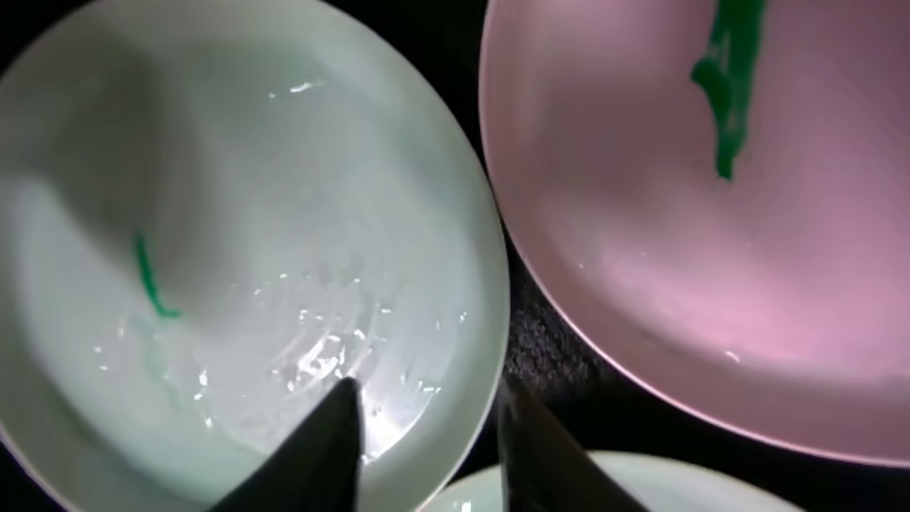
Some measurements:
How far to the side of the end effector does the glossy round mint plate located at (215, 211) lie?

To be in line with the glossy round mint plate located at (215, 211), the fingertips should slide 7 centimeters to the left.

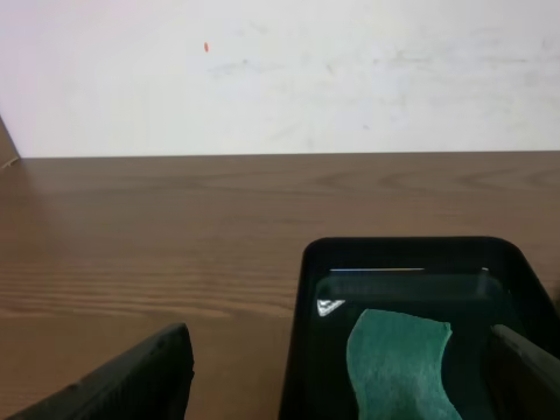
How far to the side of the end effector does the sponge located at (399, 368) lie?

To be in line with the sponge located at (399, 368), the fingertips should slide 4 centimeters to the right.

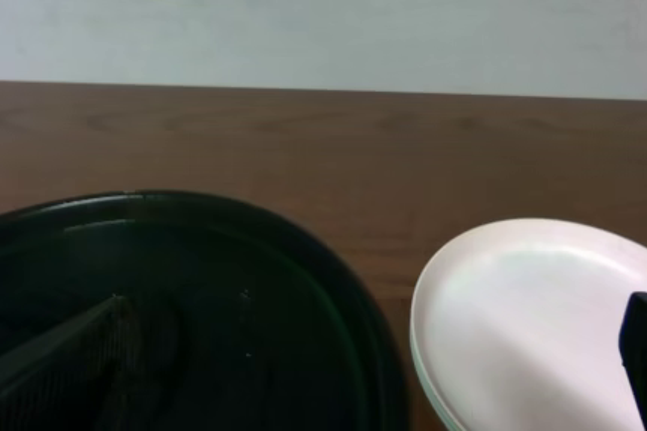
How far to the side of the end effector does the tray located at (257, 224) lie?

To be in line with the tray located at (257, 224), the fingertips should slide 9 centimeters to the left.

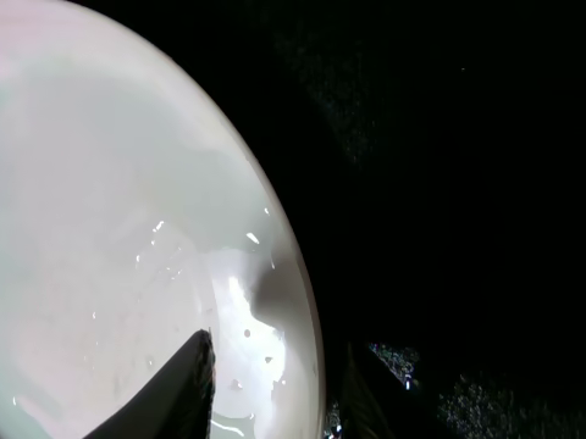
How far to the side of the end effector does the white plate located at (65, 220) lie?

To be in line with the white plate located at (65, 220), the fingertips should slide 6 centimeters to the left.

